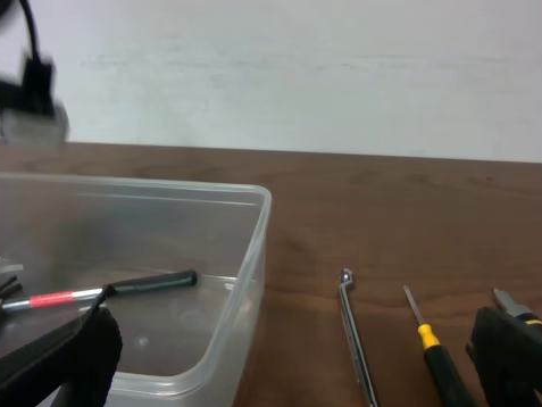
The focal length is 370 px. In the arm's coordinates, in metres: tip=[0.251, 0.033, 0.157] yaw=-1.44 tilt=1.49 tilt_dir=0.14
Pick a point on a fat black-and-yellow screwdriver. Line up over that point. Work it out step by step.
Fat black-and-yellow screwdriver: pixel (456, 390)
Where the gripper would land: below the image
Offset right in the image ≈ 0.102 m
Offset up in the image ≈ 0.087 m
Image right, in the arm's axes = (cos(yaw), sin(yaw)) = (cos(-1.44), sin(-1.44)) = (0.130, -0.991)
Image up, in the arm's axes = (-sin(yaw), cos(yaw)) = (0.991, 0.130)
Move = offset right * image right + offset up * image up = 0.102 * (0.130, -0.991) + 0.087 * (0.991, 0.130) = (0.099, -0.090) m
New position = tip + move = (0.251, 0.033) + (0.099, -0.090) = (0.350, -0.057) m
Distance to move = sqrt(0.099^2 + (-0.090)^2) = 0.134 m
Lined up to begin with (within 0.02 m)? 0.134 >= 0.02, so no
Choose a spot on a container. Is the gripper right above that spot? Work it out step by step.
Container: pixel (74, 232)
Where the gripper would land: below the image
Offset right in the image ≈ -0.217 m
Offset up in the image ≈ 0.226 m
Image right, in the arm's axes = (cos(yaw), sin(yaw)) = (cos(-1.44), sin(-1.44)) = (0.130, -0.991)
Image up, in the arm's axes = (-sin(yaw), cos(yaw)) = (0.991, 0.130)
Move = offset right * image right + offset up * image up = -0.217 * (0.130, -0.991) + 0.226 * (0.991, 0.130) = (0.196, 0.244) m
New position = tip + move = (0.251, 0.033) + (0.196, 0.244) = (0.447, 0.277) m
Distance to move = sqrt(0.196^2 + 0.244^2) = 0.313 m
Lined up (within 0.02 m)? 0.313 >= 0.02, so no
